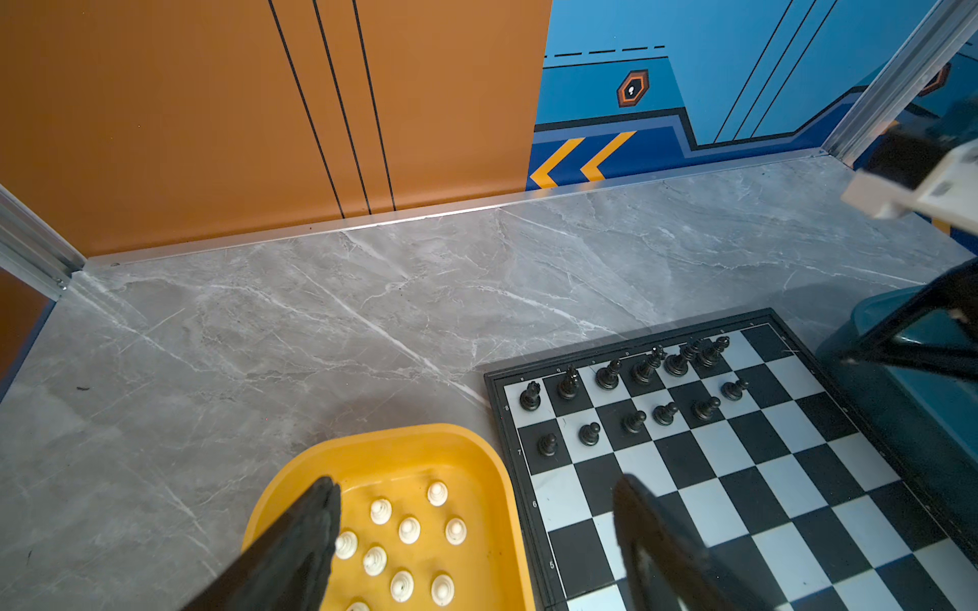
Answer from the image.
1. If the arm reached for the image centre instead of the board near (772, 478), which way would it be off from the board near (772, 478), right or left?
left
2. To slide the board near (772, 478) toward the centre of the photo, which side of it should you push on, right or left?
right
